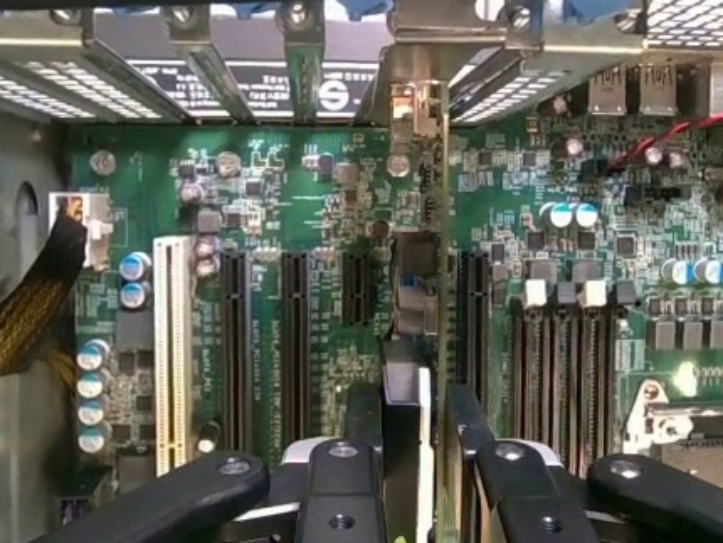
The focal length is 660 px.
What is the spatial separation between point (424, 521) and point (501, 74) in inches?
4.09

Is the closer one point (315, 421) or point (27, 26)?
point (27, 26)

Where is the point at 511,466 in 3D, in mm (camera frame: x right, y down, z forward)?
(25, 32, 110)

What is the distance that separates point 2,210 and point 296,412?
0.112 meters

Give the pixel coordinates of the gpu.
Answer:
[411, 291]

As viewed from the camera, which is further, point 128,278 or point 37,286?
point 128,278

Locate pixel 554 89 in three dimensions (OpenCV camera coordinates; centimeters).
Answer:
(4.7, -4.5, 16.0)

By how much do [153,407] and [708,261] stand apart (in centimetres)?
20.2

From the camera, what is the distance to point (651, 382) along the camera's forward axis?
24.2 centimetres

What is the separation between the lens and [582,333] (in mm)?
235

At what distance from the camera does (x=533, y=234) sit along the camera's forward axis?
0.235m

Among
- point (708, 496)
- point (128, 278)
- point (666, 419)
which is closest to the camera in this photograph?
point (708, 496)

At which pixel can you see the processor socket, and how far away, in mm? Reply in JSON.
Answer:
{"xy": [715, 436], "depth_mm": 246}

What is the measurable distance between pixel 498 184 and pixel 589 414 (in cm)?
8.9

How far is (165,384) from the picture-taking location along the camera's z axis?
0.714ft

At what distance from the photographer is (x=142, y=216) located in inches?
8.79

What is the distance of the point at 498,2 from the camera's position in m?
0.118

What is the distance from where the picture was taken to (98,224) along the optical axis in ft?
0.685

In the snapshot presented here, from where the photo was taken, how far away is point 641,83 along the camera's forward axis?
0.711 ft
